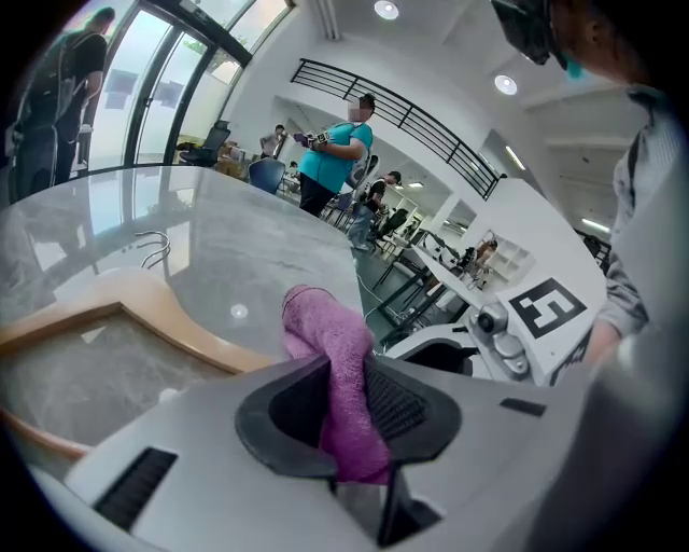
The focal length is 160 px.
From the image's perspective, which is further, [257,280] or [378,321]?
[378,321]

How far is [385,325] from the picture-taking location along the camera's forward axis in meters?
1.660

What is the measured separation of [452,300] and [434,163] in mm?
3471

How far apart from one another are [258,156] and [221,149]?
1182 mm

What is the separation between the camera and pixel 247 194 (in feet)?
1.364

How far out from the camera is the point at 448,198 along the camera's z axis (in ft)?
12.519

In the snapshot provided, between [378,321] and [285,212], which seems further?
[378,321]

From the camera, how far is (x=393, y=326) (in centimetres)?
170.2

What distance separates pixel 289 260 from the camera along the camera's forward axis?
0.257m

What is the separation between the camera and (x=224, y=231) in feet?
0.737

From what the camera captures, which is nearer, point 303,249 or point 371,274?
point 303,249

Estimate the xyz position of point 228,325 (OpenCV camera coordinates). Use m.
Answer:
(-0.101, 0.043, 0.123)

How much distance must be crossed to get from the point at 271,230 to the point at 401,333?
1.436 metres

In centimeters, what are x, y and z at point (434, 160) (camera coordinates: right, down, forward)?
(235.8, -301.4, 339.0)

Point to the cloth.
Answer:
(340, 366)

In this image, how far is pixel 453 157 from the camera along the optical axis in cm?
334.6

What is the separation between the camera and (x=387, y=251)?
14.169 feet

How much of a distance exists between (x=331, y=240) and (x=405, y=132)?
4.698 m
